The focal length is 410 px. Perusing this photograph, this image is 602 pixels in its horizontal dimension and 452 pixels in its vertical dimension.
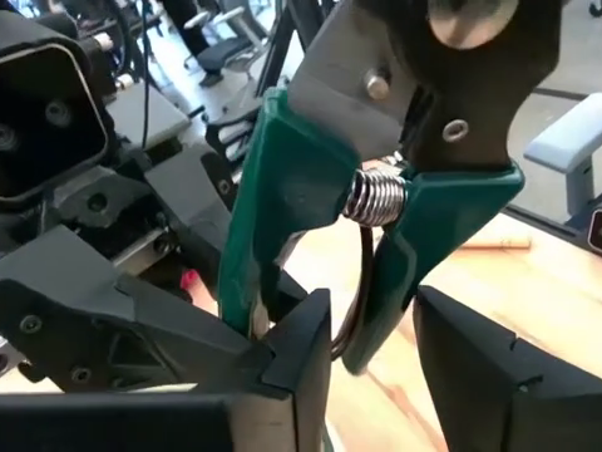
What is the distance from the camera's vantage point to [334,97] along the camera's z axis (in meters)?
0.08

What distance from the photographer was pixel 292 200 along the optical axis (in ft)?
0.30

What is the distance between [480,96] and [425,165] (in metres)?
0.02

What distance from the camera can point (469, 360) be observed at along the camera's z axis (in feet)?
0.23

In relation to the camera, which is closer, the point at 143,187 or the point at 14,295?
the point at 14,295

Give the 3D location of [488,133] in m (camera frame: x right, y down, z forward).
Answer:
(0.038, -0.019, 0.079)

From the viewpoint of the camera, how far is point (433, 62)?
0.07m

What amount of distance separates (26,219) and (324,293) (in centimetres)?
11.0

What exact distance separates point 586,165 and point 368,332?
856 millimetres

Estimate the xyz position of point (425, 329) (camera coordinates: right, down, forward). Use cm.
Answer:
(2.9, 2.4, 9.2)

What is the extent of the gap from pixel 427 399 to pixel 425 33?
310 mm

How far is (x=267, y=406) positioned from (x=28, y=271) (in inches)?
4.07

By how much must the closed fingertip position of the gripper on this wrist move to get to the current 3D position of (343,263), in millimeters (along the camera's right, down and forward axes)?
(32, 23, 366)

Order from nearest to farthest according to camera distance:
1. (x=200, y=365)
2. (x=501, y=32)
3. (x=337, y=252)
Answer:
(x=501, y=32) < (x=200, y=365) < (x=337, y=252)

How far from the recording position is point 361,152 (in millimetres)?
85

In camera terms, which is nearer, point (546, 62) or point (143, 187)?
point (546, 62)

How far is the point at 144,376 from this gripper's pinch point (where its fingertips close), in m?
0.08

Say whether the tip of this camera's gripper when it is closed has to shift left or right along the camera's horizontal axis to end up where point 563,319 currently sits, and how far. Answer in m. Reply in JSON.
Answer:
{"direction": "right", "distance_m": 0.203}

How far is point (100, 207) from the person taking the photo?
14.9cm

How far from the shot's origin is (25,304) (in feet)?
0.39

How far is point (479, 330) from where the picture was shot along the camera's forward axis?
74mm

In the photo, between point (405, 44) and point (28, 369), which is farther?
point (28, 369)

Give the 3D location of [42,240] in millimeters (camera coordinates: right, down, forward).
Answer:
(-77, 4, 126)

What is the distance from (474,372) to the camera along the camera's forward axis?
6.8 cm

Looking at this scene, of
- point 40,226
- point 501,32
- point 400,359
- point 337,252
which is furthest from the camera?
point 337,252

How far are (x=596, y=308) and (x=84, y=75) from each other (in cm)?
38.5

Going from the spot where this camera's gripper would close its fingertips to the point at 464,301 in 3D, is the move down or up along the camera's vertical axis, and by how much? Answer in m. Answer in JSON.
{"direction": "down", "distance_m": 0.051}
